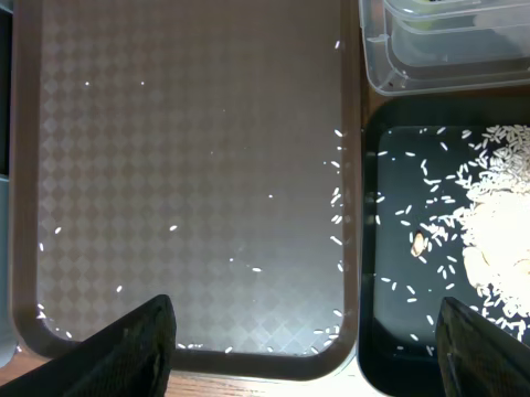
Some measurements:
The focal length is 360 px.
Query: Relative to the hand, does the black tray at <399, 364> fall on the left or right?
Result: right
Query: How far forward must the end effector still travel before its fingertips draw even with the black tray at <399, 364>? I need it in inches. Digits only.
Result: 4
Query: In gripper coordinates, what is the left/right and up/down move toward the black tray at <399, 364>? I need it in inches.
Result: right by 3, then down by 5
